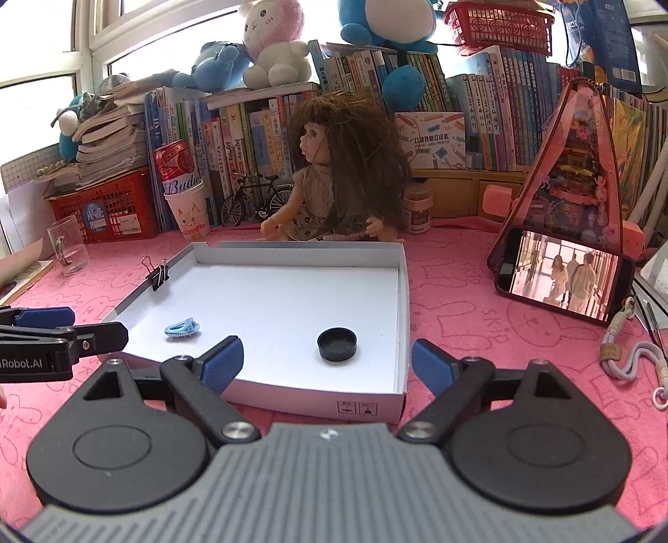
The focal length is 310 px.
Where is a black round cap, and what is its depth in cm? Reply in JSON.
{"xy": [337, 343], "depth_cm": 26.4}
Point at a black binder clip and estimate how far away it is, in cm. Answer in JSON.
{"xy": [157, 275], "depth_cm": 34.8}
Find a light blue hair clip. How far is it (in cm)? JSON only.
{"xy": [182, 328], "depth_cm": 28.3}
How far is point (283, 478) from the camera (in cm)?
4.3
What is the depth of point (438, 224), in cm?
49.2
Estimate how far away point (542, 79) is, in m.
0.389
